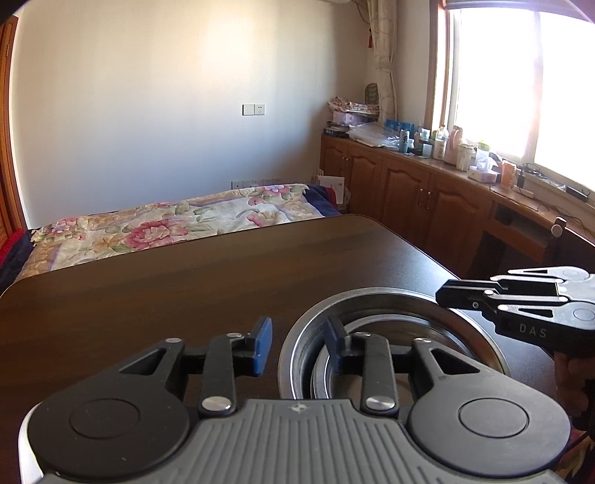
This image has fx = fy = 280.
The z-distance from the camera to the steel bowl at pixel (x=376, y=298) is 20.2 cm.
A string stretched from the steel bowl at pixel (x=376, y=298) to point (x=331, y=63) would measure 226.2 cm.
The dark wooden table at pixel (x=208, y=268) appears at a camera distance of 34.3 cm.
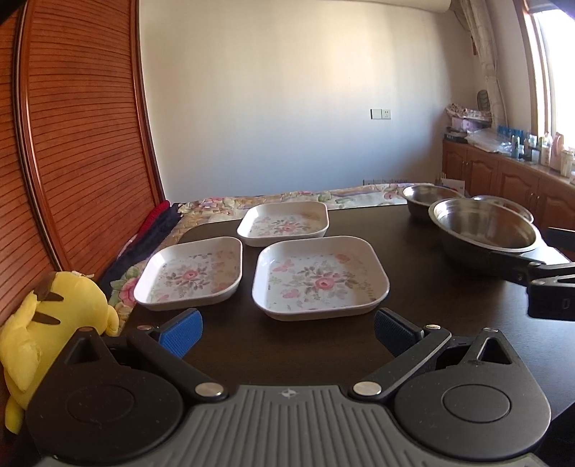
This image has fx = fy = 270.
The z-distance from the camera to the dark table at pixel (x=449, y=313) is 24.4 cm.
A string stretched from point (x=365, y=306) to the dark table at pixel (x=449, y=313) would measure 9.9 cm.
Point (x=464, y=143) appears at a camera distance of 163.4 cm.
